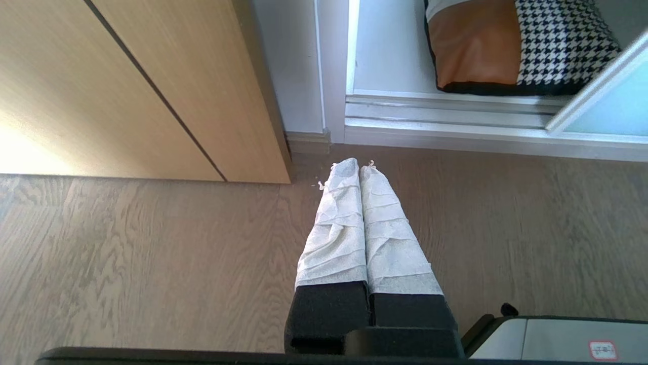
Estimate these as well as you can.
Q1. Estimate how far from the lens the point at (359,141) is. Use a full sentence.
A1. In this image, the depth of the point at (359,141) is roughly 83.0 cm.

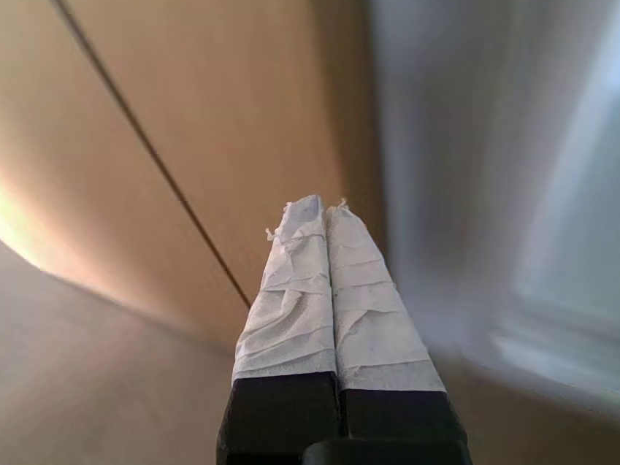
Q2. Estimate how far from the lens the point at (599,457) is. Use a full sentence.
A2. In this image, the depth of the point at (599,457) is roughly 67.4 cm.

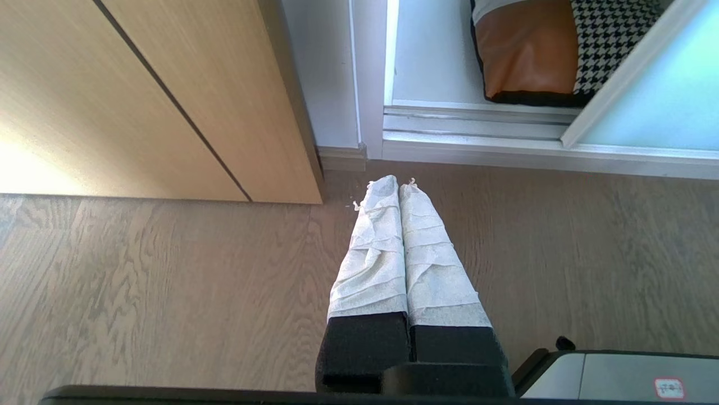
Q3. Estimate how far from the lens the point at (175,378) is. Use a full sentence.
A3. In this image, the depth of the point at (175,378) is roughly 66.8 cm.

